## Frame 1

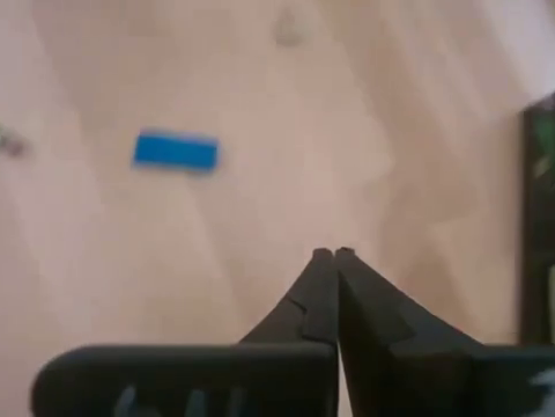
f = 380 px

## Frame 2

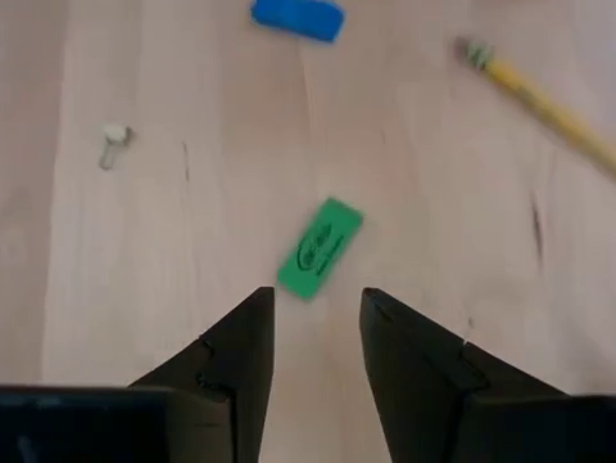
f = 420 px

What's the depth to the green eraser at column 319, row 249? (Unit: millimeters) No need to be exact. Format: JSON {"answer_mm": 194}
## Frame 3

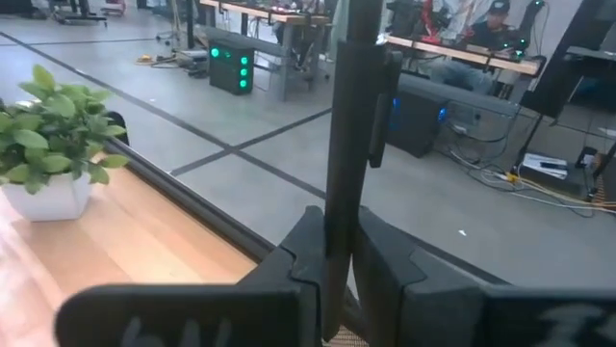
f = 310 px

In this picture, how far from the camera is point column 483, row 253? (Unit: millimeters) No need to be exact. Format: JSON {"answer_mm": 1711}
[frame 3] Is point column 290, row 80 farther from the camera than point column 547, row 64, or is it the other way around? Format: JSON {"answer": "point column 290, row 80"}
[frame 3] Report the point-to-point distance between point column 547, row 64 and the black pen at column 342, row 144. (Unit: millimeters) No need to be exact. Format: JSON {"answer_mm": 3396}
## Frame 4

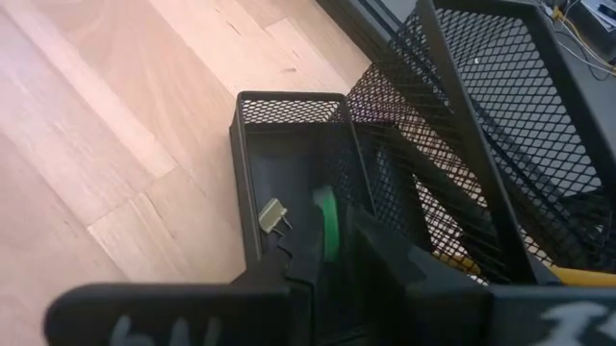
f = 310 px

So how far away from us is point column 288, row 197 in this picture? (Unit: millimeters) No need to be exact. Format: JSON {"answer_mm": 164}
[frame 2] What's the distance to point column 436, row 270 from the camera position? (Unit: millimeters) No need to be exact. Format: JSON {"answer_mm": 193}
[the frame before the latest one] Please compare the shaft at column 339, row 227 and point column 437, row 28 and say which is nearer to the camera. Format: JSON {"answer": "shaft at column 339, row 227"}
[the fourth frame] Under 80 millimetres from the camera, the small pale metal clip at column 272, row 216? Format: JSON {"answer": false}
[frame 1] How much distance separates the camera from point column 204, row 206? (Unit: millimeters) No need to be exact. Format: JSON {"answer_mm": 239}
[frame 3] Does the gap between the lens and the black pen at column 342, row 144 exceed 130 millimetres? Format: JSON {"answer": false}
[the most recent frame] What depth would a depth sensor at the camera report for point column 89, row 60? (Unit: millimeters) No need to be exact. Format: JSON {"answer_mm": 154}
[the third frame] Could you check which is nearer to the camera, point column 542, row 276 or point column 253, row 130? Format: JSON {"answer": "point column 542, row 276"}
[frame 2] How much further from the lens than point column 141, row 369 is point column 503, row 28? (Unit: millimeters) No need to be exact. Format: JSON {"answer_mm": 38}
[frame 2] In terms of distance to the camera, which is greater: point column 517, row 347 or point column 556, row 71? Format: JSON {"answer": "point column 556, row 71"}
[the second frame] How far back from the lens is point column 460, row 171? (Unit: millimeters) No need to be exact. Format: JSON {"answer_mm": 205}
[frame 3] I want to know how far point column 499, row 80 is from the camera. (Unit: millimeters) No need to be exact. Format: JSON {"answer_mm": 2535}
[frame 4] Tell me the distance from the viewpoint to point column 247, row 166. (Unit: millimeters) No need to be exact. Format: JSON {"answer_mm": 124}
